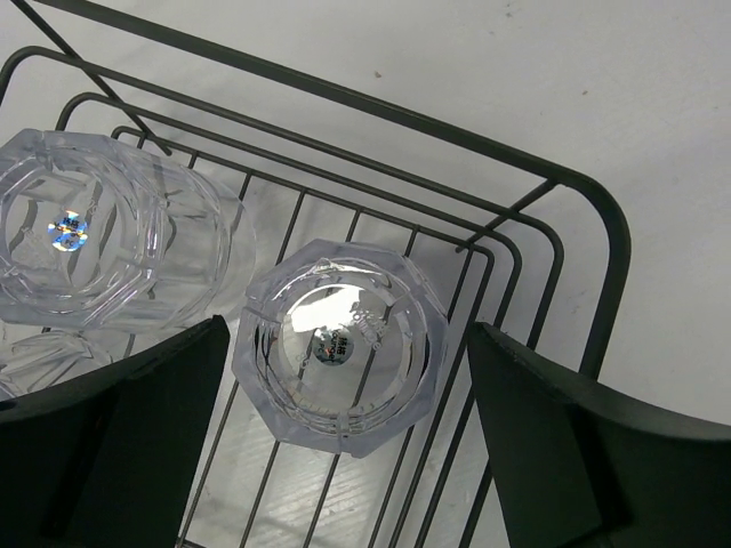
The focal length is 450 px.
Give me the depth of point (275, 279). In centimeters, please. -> 13.8 centimeters
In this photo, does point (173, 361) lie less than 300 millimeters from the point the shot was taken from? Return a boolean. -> true
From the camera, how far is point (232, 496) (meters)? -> 0.248 meters
